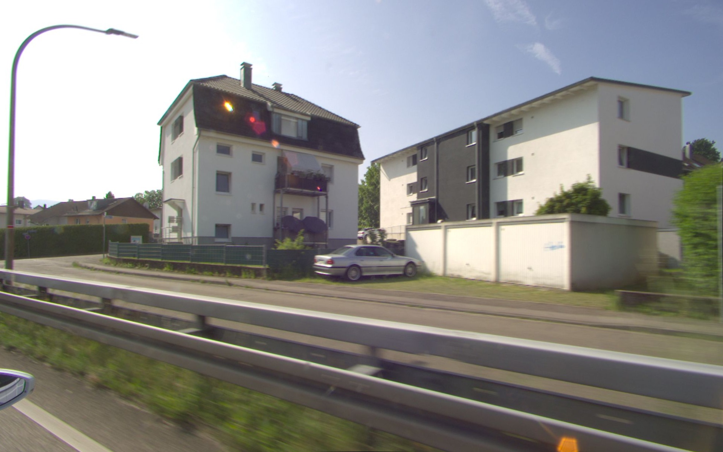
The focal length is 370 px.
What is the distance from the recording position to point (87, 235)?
36.8 meters

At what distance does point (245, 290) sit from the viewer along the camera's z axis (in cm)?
1301

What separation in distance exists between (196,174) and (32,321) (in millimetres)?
18079

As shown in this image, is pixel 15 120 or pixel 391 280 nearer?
pixel 15 120

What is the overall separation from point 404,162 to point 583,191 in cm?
2096

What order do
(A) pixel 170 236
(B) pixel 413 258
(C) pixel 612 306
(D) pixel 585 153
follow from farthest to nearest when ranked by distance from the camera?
(A) pixel 170 236 → (D) pixel 585 153 → (B) pixel 413 258 → (C) pixel 612 306

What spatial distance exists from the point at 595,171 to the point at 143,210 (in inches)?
2560

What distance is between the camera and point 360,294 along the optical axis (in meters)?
11.9

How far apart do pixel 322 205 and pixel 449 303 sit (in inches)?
706

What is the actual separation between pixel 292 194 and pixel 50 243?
1152 inches

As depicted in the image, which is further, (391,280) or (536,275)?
(391,280)

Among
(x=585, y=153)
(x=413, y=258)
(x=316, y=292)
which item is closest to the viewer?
(x=316, y=292)

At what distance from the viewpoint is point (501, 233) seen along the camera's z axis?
47.2ft

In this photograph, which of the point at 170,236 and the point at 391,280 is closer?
the point at 391,280

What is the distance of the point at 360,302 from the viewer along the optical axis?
10899 mm

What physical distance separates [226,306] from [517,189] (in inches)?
874

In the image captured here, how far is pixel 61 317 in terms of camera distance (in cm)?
464

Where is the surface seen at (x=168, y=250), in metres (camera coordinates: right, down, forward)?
(-10.13, 0.90, 19.35)

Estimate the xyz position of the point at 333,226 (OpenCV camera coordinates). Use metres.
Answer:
(-2.10, -0.43, 27.74)

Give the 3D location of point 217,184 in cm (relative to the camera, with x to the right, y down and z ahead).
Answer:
(-1083, -349, 2776)

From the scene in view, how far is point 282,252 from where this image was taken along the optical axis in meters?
16.2

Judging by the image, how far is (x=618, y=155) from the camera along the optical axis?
22.0m

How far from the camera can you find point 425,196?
33292mm
